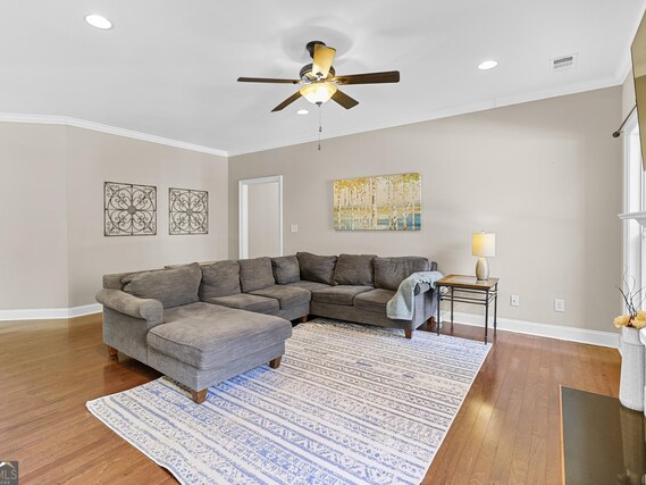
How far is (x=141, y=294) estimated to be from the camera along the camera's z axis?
300 cm

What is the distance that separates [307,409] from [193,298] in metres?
1.82

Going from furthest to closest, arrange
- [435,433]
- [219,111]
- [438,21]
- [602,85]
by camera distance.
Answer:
1. [219,111]
2. [602,85]
3. [438,21]
4. [435,433]

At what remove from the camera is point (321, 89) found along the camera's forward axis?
2687mm

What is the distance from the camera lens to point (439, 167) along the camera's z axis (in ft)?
14.4

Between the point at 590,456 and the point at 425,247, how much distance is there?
296 centimetres

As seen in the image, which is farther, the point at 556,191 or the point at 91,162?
the point at 91,162

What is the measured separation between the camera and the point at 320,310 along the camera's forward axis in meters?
4.28

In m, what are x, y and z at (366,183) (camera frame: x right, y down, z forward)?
(0.62, -0.86, 4.95)

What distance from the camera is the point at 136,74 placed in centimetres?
318

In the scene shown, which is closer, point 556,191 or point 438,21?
point 438,21

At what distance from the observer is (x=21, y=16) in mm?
2293

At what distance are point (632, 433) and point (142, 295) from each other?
3560 millimetres

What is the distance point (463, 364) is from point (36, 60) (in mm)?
4630

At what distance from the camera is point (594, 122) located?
11.6 ft

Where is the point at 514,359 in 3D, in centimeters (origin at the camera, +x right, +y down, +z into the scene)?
(176, 107, 319)

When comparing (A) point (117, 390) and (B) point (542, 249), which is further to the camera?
(B) point (542, 249)

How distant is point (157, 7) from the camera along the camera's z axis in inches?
87.8

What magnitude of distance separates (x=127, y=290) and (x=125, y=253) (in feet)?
7.86

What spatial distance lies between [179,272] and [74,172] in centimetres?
256

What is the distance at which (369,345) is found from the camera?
11.4 feet

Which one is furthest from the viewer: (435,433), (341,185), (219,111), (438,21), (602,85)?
(341,185)

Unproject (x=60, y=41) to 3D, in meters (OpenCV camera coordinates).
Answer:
(-2.08, -1.59, 2.60)
